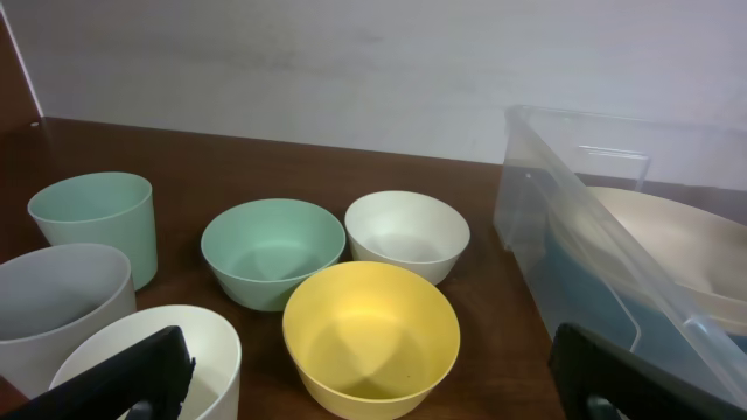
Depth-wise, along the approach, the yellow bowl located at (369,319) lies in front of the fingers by seventeen centimetres.
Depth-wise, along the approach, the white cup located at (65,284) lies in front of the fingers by twelve centimetres.
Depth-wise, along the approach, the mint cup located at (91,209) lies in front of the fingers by twenty-one centimetres.
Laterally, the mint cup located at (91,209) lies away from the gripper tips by twenty-four centimetres to the left.
